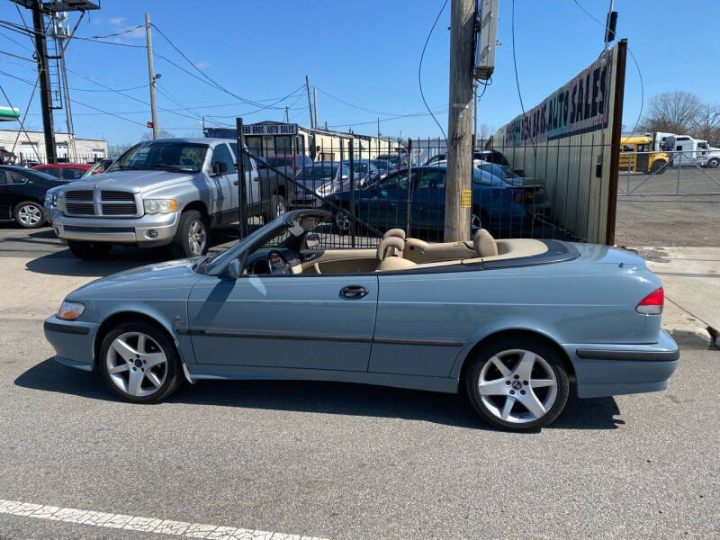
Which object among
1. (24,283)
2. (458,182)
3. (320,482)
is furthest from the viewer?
(24,283)

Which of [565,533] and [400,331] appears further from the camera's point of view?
[400,331]

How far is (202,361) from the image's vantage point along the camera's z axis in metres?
4.11

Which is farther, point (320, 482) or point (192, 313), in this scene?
point (192, 313)

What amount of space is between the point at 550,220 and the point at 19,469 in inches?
448

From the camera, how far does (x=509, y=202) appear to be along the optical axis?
1084cm

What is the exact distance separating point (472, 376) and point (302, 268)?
1.74 metres

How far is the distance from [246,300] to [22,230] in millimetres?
11316

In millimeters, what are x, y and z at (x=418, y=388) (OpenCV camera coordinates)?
(390, 795, 3873)

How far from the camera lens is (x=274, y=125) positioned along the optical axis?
88.8ft

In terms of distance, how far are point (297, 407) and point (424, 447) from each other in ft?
3.48

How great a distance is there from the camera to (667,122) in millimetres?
69500

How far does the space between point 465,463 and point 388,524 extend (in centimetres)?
76

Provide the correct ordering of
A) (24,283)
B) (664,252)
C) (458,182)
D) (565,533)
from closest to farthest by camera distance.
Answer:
(565,533) → (458,182) → (24,283) → (664,252)

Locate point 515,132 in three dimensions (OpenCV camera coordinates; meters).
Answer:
(6.05, -5.35, 22.45)

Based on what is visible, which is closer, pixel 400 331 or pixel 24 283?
pixel 400 331

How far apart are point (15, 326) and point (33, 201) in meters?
7.73

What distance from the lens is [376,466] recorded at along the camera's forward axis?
335cm

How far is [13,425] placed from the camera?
3938mm

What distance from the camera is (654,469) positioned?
3299 mm

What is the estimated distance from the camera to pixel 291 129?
2666 centimetres

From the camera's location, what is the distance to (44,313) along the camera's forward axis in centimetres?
686

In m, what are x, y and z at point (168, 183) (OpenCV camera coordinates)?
(-2.84, -1.29, 8.55)
